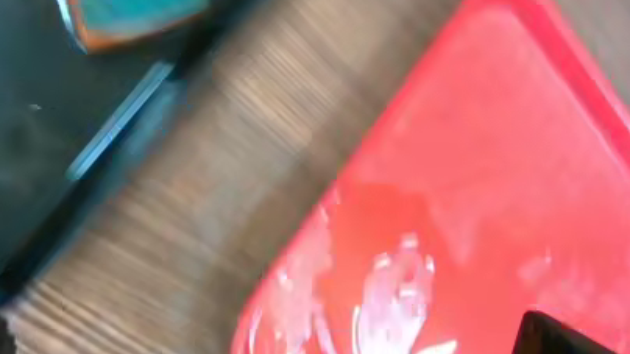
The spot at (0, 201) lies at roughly 200mm from the camera.
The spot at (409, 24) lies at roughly 295mm from the camera.
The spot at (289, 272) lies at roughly 269mm from the camera.
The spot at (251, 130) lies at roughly 255mm from the camera.
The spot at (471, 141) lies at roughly 321mm from the camera.
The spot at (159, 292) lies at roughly 239mm from the camera.
